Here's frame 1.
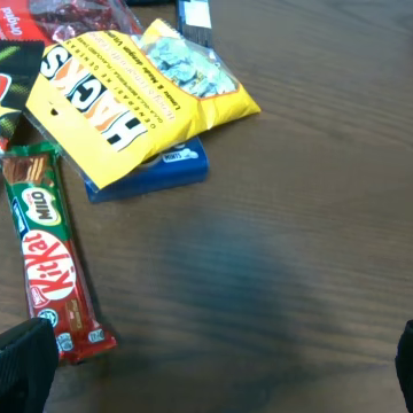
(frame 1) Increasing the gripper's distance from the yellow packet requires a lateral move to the right.
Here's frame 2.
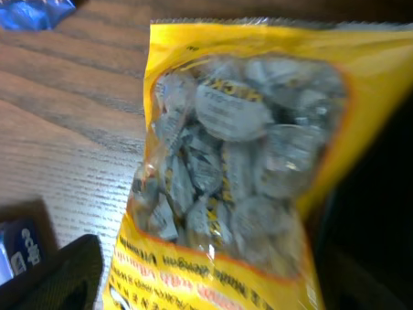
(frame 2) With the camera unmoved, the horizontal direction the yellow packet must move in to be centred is left.
